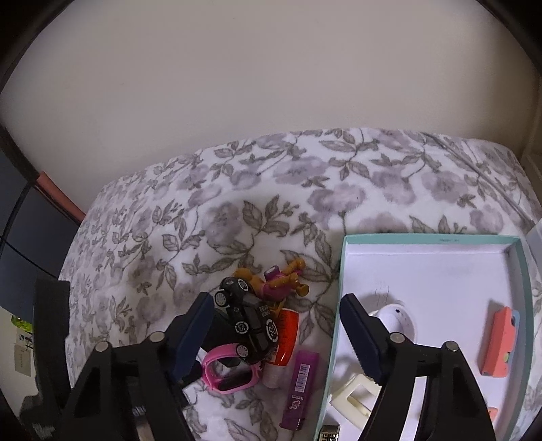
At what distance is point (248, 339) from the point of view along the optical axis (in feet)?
0.47

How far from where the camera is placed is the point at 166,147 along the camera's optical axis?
1.489 ft

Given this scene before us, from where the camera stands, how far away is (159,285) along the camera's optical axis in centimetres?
26.4

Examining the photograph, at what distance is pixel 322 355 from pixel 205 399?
0.14 m

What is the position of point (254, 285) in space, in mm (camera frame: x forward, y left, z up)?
(187, 18, -43)

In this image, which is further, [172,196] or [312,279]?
[172,196]

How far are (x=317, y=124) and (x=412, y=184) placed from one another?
202 mm

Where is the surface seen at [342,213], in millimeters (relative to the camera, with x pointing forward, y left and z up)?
(232, -79, 29)

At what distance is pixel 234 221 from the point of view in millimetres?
278

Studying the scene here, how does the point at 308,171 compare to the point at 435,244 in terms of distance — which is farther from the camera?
the point at 308,171

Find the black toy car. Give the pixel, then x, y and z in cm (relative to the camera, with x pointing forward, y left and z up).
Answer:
(249, 324), at (14.6, 1.9, -6.4)

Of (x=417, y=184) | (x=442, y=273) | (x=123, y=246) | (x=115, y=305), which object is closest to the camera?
(x=442, y=273)

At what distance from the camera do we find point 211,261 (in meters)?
0.26

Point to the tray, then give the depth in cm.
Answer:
(430, 239), 16.1 cm

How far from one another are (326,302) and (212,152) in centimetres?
36.1

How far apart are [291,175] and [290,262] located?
0.429 ft

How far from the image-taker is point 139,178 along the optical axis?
484 mm

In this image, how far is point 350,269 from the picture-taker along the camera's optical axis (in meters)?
0.20

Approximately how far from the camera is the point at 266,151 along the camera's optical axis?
33.8 centimetres
